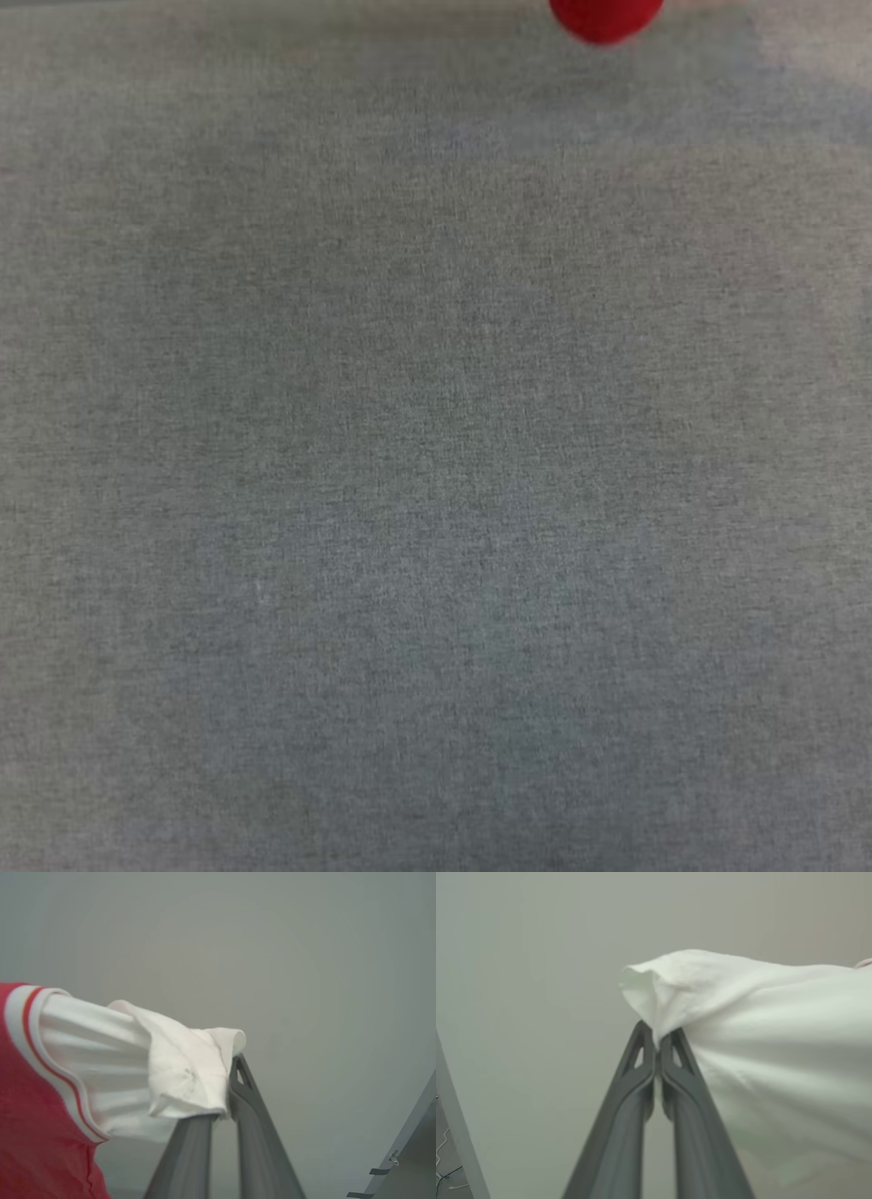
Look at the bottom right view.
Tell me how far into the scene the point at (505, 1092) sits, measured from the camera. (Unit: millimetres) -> 401mm.
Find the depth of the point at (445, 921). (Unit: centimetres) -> Its depth is about 32.0cm.
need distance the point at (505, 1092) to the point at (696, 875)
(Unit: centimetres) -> roughly 34.8cm
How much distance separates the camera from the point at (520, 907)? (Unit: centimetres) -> About 31.5cm from the camera.
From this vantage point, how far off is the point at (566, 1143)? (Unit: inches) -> About 16.6in from the camera.
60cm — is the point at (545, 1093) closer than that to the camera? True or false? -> True
